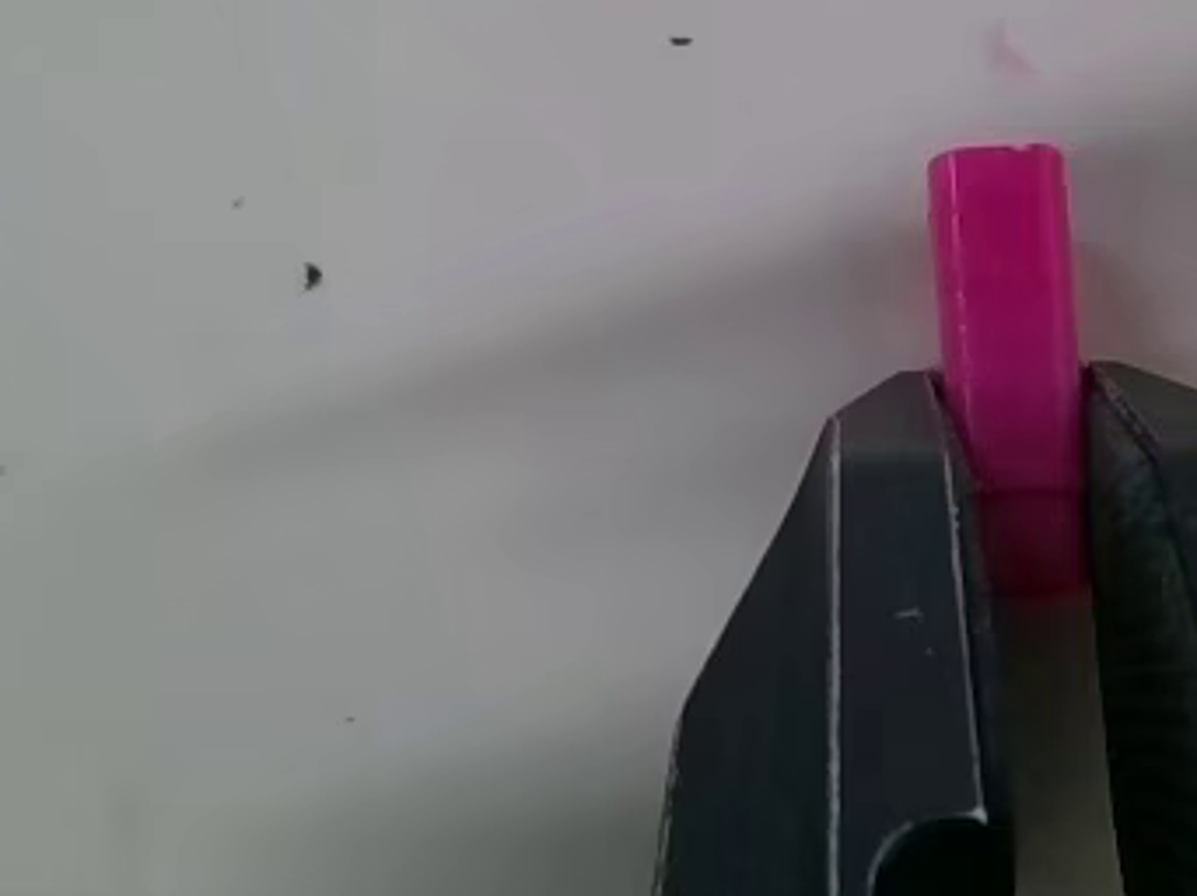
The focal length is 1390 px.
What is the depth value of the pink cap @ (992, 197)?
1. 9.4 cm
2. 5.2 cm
1. 9.4 cm
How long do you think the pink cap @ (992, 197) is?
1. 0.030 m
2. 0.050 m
1. 0.030 m
